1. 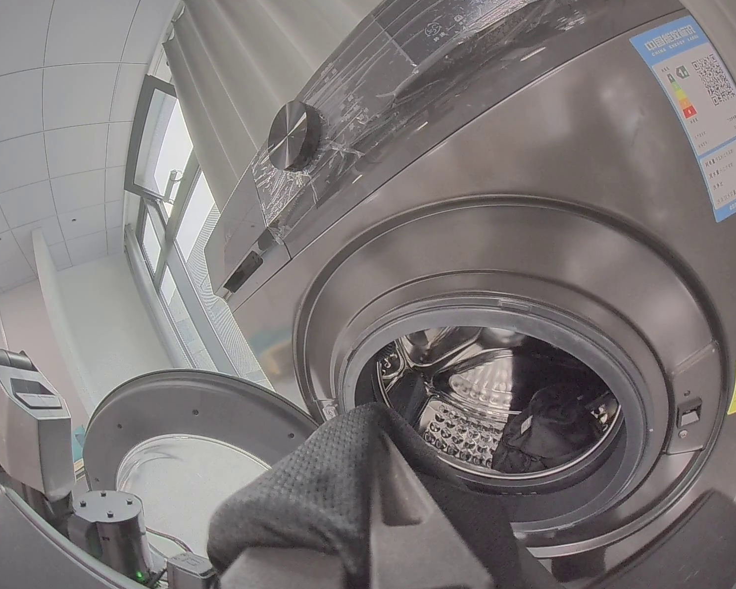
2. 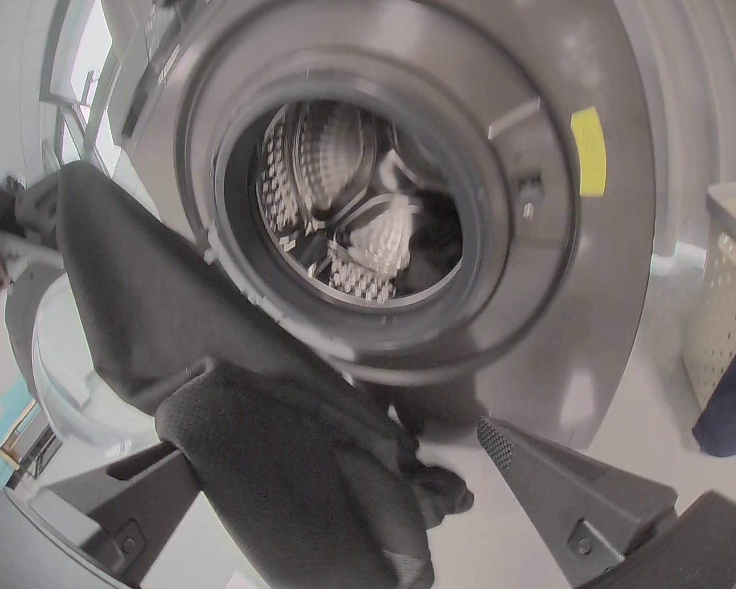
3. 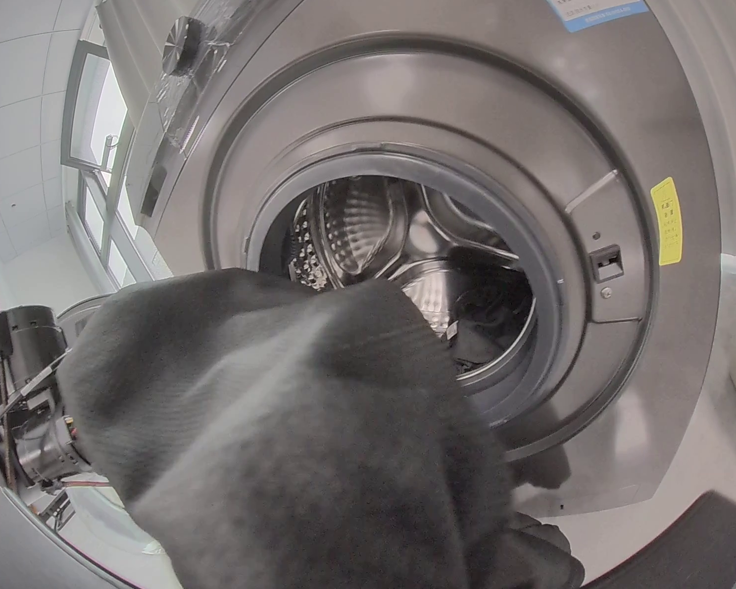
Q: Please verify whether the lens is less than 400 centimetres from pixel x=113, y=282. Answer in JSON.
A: {"answer": true}
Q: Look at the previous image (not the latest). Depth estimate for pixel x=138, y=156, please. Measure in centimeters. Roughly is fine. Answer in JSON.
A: {"answer_cm": 27}
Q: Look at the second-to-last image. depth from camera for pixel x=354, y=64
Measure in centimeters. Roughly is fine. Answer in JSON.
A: {"answer_cm": 15}
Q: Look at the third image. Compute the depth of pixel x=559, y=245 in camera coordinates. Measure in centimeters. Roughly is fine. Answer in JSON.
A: {"answer_cm": 14}
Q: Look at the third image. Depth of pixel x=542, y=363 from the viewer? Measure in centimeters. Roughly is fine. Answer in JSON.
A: {"answer_cm": 19}
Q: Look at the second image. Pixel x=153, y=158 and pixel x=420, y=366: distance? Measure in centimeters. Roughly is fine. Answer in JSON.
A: {"answer_cm": 48}
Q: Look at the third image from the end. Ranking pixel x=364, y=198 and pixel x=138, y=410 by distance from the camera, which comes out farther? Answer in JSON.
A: {"answer": "pixel x=138, y=410"}
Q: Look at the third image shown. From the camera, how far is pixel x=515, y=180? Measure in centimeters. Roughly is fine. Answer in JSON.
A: {"answer_cm": 14}
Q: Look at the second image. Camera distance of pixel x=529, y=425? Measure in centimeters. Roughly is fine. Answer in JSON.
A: {"answer_cm": 33}
